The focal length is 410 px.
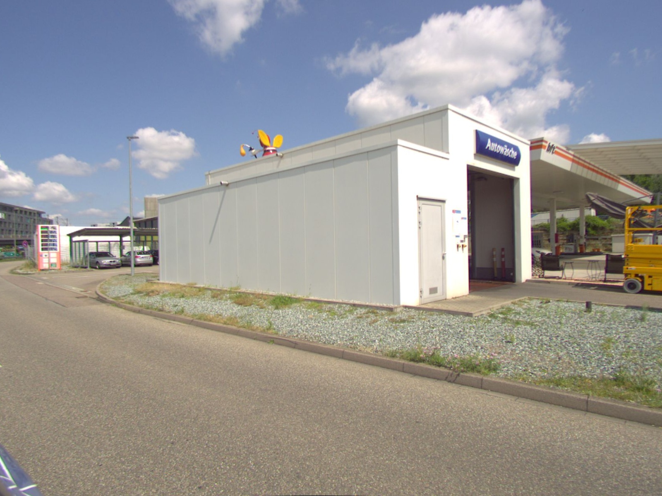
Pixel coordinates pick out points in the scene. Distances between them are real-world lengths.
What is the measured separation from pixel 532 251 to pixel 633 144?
30.6 feet

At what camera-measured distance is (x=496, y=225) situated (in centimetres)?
1426

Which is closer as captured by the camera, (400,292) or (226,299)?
(400,292)

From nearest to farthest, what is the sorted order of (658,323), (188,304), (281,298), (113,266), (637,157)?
1. (658,323)
2. (281,298)
3. (188,304)
4. (637,157)
5. (113,266)

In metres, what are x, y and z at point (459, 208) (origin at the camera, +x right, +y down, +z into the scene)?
(3.07, -0.91, 9.98)

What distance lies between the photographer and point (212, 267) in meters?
13.2

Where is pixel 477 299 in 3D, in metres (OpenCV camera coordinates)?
(3.48, 1.19, 9.92)

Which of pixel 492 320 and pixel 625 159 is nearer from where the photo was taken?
pixel 492 320

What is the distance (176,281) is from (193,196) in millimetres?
3233

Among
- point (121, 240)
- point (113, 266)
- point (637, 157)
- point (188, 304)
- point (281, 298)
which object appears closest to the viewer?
point (281, 298)

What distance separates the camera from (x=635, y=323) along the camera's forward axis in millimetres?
6765

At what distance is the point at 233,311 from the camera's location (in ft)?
31.1

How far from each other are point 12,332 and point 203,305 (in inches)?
158

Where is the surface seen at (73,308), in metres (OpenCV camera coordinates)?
(-7.44, 1.72, 11.78)

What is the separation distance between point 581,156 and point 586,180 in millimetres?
3297

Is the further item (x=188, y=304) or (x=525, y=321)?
(x=188, y=304)

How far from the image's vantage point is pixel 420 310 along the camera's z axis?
7.83 meters

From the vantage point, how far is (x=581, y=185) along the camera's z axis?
1023 inches

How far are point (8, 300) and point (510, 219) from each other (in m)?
17.4

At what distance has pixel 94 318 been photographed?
9998 mm

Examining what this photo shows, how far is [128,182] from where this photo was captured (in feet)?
71.5

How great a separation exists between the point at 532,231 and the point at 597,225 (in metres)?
40.9

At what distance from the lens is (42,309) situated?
1157cm
